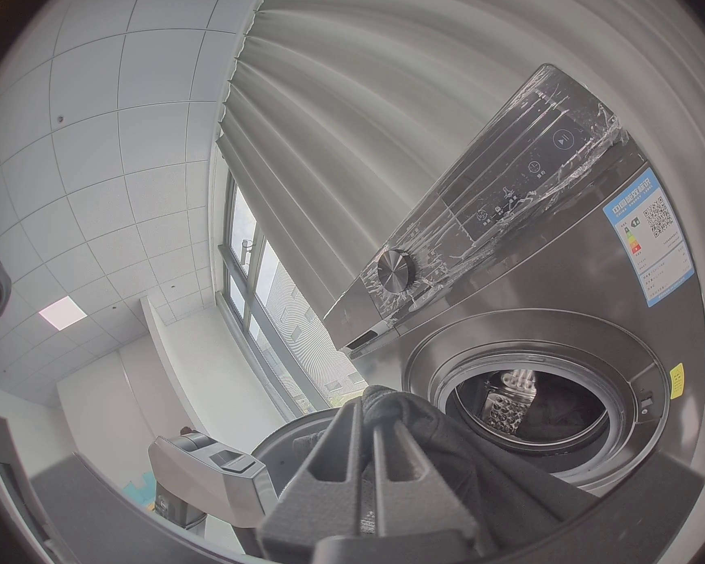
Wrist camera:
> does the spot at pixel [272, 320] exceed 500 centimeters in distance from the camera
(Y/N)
N
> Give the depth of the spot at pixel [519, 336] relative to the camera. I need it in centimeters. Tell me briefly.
20 centimeters from the camera.
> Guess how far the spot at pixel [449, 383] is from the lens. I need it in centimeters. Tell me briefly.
Looks like 30 centimeters.
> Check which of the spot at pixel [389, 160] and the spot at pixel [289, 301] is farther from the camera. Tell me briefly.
Farther: the spot at pixel [289, 301]
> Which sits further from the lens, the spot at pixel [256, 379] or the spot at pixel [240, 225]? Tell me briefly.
The spot at pixel [256, 379], I'd say.
